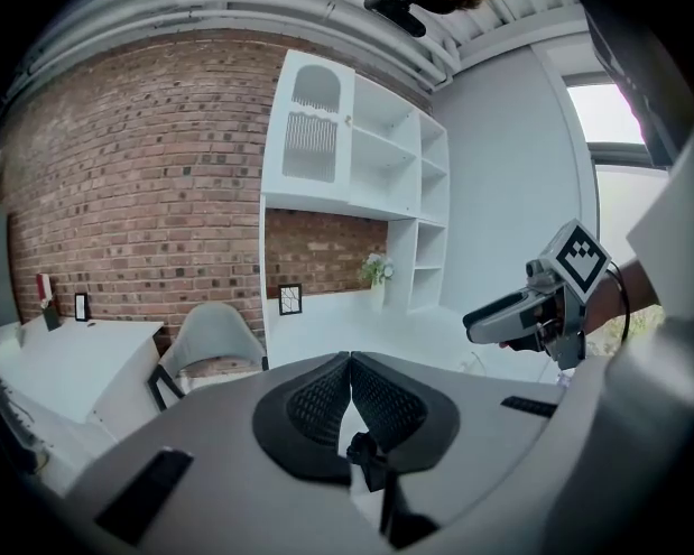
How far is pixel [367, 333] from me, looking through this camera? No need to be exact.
68 cm

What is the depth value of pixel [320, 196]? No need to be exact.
53 cm

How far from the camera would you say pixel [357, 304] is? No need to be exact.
99 cm

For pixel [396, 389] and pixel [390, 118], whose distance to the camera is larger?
Pixel [390, 118]

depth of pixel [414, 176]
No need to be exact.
75 cm

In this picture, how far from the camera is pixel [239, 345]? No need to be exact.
72 cm

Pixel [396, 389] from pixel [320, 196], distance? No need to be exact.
57 cm

